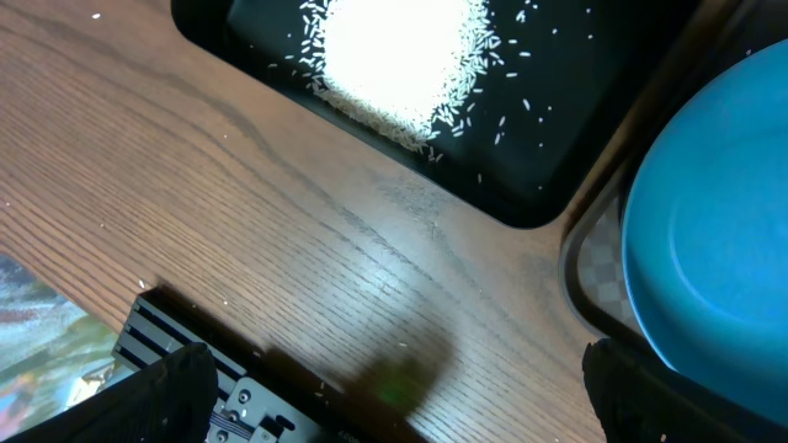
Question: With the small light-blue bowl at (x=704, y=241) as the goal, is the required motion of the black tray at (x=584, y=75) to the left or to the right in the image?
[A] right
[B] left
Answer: [A]

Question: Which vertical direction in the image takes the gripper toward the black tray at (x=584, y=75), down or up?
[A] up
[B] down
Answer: [A]

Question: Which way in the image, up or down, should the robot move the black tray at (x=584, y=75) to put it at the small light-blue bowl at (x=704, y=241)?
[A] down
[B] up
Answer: [A]

